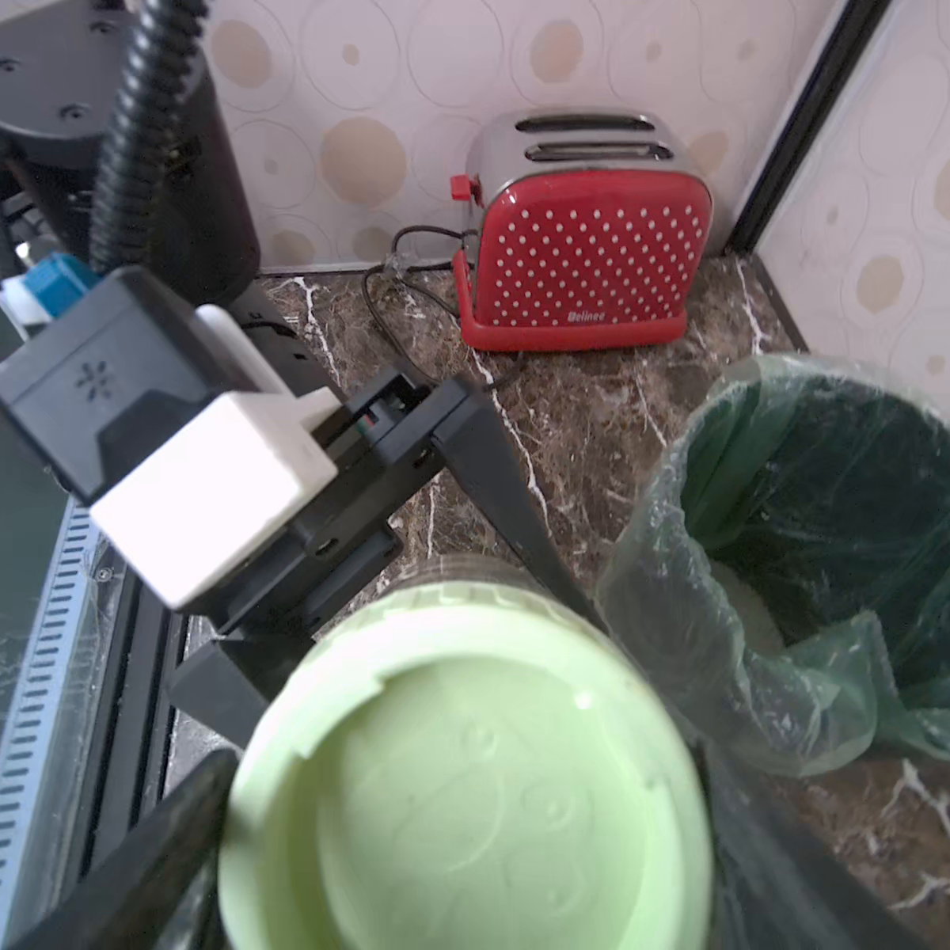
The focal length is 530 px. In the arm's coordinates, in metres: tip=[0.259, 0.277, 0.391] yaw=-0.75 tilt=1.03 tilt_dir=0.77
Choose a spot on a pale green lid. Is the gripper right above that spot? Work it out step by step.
Pale green lid: at (465, 793)
Going straight down, the gripper lands at: (469, 774)
Offset right in the image: about -0.001 m
Offset up in the image: about -0.004 m
Image right, in the arm's axes = (cos(yaw), sin(yaw)) = (cos(-0.75), sin(-0.75)) = (0.732, -0.682)
Image up, in the arm's axes = (-sin(yaw), cos(yaw)) = (0.682, 0.732)
Move = offset right * image right + offset up * image up = -0.001 * (0.732, -0.682) + (-0.004) * (0.682, 0.732) = (-0.003, -0.002) m
Goal = tip + move = (0.259, 0.277) + (-0.003, -0.002) = (0.256, 0.275) m
Length of the move = sqrt((-0.003)^2 + (-0.002)^2) = 0.004 m
Lined up (within 0.02 m)? 0.004 < 0.02, so yes
